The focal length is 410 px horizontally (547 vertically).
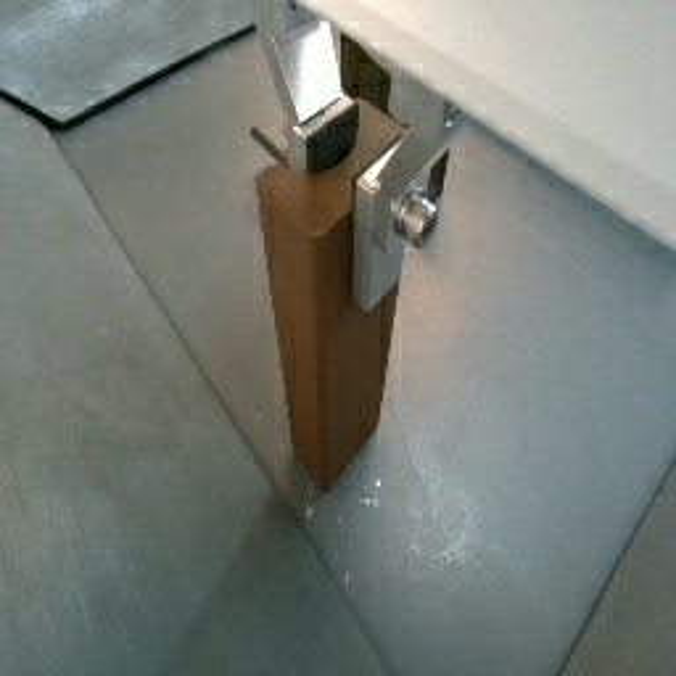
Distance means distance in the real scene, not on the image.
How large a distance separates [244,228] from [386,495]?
19.4 cm

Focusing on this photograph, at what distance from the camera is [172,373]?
24.3cm

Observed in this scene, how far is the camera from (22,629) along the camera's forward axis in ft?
0.406

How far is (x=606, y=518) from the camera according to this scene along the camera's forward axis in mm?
224

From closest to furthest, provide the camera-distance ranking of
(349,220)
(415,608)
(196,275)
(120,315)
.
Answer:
(349,220)
(415,608)
(120,315)
(196,275)

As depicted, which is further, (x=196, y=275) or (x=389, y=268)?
(x=196, y=275)

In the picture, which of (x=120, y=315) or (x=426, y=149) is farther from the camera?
(x=120, y=315)

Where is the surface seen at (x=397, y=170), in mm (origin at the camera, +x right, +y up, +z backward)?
(19, 35, -114)

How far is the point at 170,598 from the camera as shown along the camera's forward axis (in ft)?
0.505

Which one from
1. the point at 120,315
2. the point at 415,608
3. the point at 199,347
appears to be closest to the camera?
the point at 415,608

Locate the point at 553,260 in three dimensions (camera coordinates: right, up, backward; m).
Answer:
(0.168, 0.044, -0.309)

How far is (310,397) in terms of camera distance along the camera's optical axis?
0.593 feet

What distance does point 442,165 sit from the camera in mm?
327

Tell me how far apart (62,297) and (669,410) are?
36.6 cm

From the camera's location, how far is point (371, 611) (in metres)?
0.208

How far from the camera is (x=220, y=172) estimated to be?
364 millimetres

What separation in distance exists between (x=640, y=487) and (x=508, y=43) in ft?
0.791

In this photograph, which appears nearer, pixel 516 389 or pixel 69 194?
pixel 516 389

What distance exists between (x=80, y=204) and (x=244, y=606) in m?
0.275

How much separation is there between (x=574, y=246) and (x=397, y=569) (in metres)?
0.231

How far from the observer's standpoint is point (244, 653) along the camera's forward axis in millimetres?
156

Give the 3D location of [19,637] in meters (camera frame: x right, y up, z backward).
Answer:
(-0.093, -0.067, -0.122)

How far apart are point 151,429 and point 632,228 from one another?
36.1 centimetres
